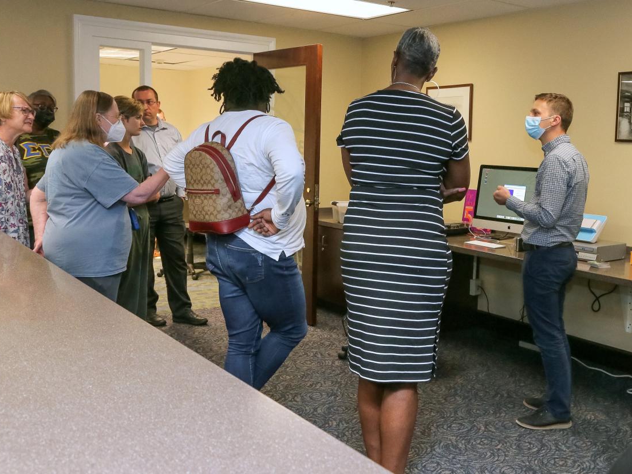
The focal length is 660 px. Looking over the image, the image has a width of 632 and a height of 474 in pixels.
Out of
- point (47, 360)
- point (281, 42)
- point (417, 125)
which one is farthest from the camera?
point (281, 42)

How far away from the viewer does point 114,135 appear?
268 centimetres

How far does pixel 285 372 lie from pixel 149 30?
2705mm

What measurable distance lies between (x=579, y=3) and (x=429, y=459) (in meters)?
3.00

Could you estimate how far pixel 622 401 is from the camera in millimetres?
3381

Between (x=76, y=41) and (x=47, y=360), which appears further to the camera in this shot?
(x=76, y=41)

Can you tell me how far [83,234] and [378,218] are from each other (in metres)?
1.21

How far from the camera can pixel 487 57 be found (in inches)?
187

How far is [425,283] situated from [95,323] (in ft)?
3.25

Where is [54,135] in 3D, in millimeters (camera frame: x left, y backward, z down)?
(1534, -3821, -595)

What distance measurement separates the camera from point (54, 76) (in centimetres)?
447

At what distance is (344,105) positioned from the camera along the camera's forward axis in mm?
5812

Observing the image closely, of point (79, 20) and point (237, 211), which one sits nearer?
point (237, 211)

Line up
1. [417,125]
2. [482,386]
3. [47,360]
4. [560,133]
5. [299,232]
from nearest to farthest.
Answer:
[47,360] < [417,125] < [299,232] < [560,133] < [482,386]

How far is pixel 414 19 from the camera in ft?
16.0

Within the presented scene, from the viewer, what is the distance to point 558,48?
4.26 meters

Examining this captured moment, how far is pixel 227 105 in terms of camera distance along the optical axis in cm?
232

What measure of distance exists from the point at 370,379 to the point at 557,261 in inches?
48.1

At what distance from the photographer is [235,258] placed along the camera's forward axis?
2264mm

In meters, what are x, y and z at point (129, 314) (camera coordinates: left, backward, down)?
(0.40, -1.41, 0.17)

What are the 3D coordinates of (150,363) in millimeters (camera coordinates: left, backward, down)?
(275, -1089, 211)

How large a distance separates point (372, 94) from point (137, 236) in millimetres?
1577

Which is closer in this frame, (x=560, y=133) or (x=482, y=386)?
(x=560, y=133)
